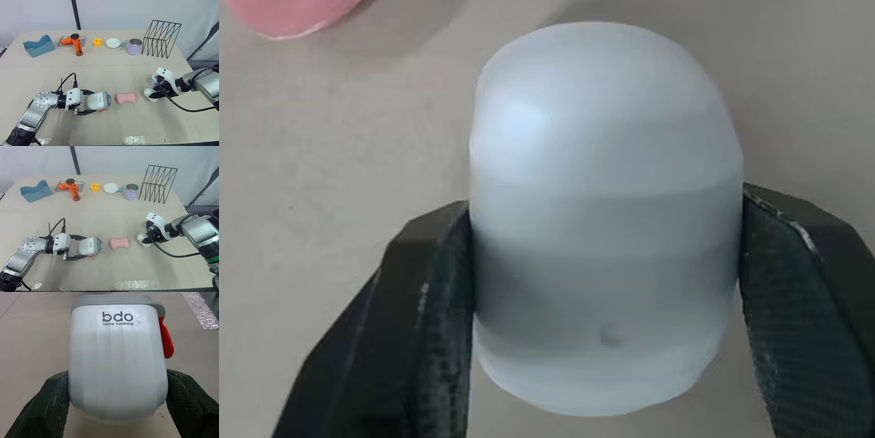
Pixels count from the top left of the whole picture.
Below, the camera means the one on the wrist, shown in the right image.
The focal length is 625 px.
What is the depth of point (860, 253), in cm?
7.4
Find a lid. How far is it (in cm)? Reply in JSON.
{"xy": [607, 165], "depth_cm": 8.3}
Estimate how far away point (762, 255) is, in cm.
8.7
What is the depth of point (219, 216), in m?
0.132
